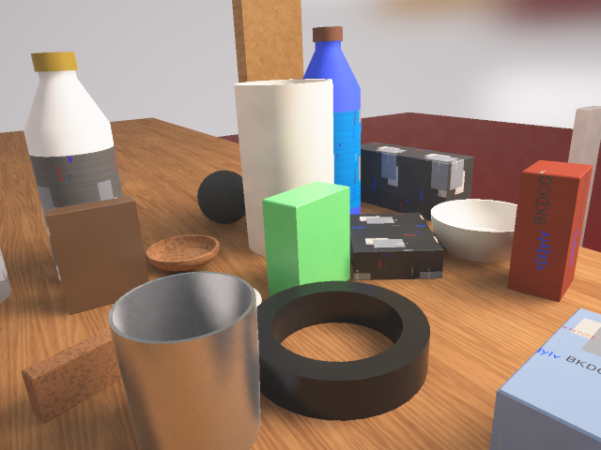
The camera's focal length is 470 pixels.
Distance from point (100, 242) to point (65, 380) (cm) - 11.9 cm
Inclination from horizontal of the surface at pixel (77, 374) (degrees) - 90 degrees
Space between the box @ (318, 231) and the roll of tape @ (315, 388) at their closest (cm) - 0.7 cm
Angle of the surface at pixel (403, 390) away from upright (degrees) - 0 degrees
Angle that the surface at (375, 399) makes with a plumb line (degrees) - 0 degrees
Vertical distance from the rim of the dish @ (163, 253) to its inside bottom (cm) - 1.0 cm
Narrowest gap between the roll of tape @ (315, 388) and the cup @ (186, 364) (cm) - 0.6 cm
